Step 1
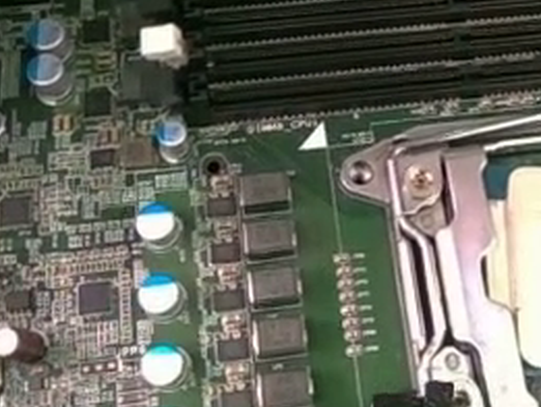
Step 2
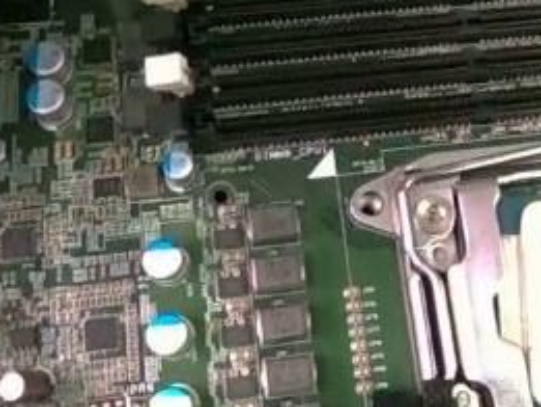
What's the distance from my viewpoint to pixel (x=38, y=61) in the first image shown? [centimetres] 19 cm
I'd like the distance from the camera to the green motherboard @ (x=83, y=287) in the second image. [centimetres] 18 cm
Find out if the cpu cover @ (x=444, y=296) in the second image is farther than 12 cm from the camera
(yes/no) yes
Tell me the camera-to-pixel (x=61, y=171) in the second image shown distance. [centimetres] 19 cm
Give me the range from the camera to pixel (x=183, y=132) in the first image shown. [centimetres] 18 cm
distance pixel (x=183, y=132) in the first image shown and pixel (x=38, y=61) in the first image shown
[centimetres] 4 cm
